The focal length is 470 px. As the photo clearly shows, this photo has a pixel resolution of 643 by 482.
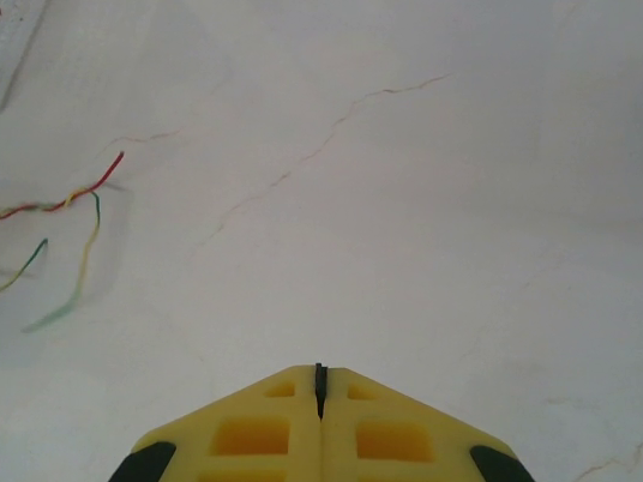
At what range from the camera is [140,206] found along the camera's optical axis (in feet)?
1.294

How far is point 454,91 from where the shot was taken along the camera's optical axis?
318 millimetres

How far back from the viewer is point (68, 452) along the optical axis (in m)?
0.354

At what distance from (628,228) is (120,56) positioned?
45.6 cm

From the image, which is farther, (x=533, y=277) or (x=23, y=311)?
(x=23, y=311)

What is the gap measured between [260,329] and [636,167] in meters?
0.249

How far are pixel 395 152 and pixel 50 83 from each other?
1.293 ft

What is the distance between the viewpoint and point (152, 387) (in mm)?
343

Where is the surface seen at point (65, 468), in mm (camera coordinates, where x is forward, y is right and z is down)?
(352, -191, 169)

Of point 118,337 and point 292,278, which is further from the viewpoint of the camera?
point 118,337

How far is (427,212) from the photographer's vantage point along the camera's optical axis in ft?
0.993

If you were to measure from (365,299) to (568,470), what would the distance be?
139mm

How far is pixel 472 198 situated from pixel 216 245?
0.610 ft

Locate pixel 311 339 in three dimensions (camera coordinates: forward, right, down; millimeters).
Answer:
(309, -7, 64)

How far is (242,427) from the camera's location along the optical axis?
0.073 meters

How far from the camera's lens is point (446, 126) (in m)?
0.313

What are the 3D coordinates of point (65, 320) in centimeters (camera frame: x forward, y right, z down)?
(39.1, -21.4, 6.7)

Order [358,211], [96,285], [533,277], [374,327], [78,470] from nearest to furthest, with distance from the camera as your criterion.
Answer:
1. [533,277]
2. [374,327]
3. [358,211]
4. [78,470]
5. [96,285]

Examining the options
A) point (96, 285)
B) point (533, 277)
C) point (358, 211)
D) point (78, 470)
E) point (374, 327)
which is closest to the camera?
point (533, 277)

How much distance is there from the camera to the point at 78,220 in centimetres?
41.9

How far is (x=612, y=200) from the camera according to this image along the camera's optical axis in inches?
10.43

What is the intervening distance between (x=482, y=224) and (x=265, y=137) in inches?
6.97

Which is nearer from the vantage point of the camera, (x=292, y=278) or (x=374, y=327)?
(x=374, y=327)
